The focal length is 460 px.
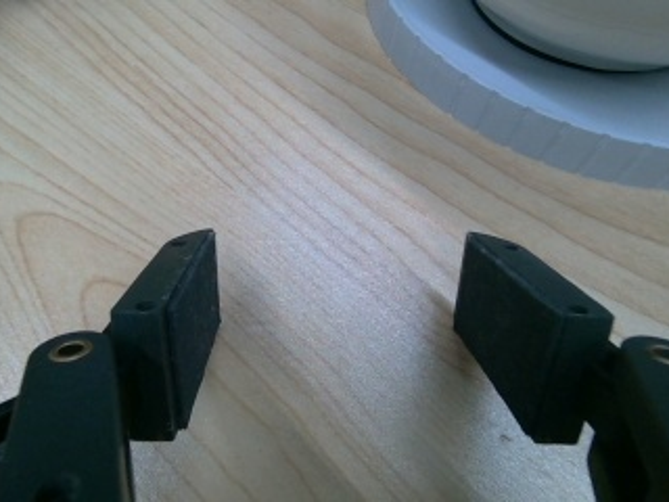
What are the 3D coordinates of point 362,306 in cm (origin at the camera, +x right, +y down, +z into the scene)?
(0.7, 1.3, 10.9)

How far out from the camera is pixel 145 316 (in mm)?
62

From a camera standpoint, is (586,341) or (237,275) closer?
(586,341)

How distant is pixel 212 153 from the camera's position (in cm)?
12.9

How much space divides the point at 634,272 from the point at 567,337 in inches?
2.57

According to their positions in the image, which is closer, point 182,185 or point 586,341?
point 586,341

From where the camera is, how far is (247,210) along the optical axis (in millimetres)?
120

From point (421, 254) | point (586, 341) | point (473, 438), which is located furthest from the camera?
point (421, 254)

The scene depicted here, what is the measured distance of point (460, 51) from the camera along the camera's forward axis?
0.446ft

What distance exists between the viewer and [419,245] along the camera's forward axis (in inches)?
4.65

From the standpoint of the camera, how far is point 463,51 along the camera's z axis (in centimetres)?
13.6

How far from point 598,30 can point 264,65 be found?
3.67 inches

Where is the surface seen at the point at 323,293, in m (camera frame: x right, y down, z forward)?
(-0.003, 0.010, 0.110)

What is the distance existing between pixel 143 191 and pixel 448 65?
3.68 inches

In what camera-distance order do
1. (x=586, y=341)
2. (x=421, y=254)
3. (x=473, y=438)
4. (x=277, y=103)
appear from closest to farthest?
(x=586, y=341), (x=473, y=438), (x=421, y=254), (x=277, y=103)

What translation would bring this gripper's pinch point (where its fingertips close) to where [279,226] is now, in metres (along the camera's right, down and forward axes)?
(-0.015, -0.013, 0.005)

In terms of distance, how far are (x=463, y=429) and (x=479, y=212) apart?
5.6cm

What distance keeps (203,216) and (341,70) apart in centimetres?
6.9

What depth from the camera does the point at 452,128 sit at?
0.139m

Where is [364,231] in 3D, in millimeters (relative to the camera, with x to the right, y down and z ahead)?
(8, -5, 119)

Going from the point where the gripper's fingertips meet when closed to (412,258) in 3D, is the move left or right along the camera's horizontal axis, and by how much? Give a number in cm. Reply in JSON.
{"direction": "right", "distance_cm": 1.9}

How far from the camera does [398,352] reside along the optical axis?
10.4cm

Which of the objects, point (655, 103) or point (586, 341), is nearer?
point (586, 341)

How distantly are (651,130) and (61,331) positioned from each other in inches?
6.14

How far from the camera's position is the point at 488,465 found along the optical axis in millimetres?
94

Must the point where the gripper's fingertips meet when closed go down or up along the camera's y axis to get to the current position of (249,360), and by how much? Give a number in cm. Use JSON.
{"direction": "down", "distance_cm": 1.8}

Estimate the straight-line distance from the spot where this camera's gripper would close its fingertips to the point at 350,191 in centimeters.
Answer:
2.6
